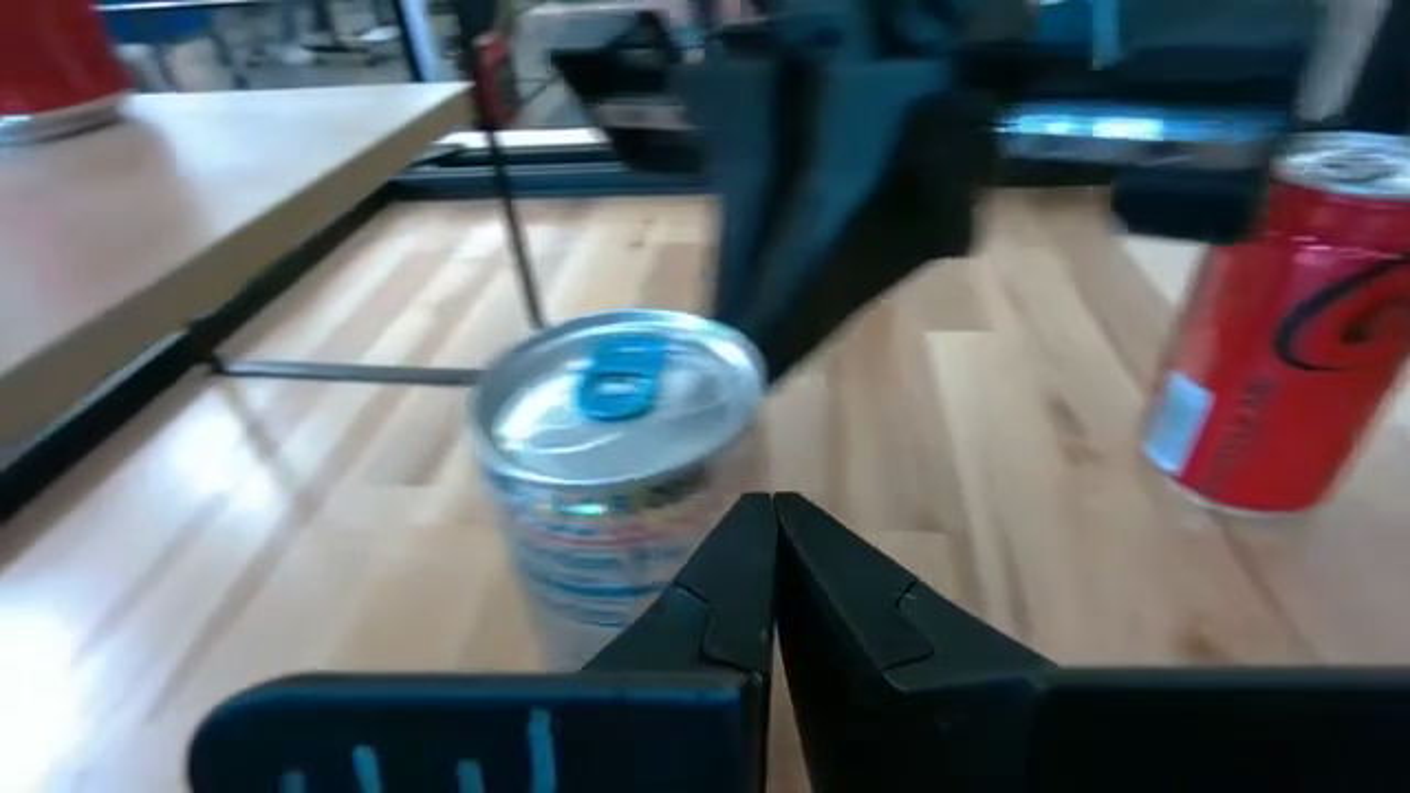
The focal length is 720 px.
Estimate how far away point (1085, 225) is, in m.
0.469
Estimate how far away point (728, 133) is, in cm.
16.9
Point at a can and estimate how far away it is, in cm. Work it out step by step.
Pixel: (617, 461)
Edges: (501, 519), (751, 429)
Apparent span = sqrt((751 - 501)^2 + (519 - 429)^2) = 266 px
Real span ≈ 5.3 cm
Distance = focal length * real span / apparent span = 720 * 5.3 / 266 = 14.3 cm
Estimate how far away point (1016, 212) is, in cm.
49.6
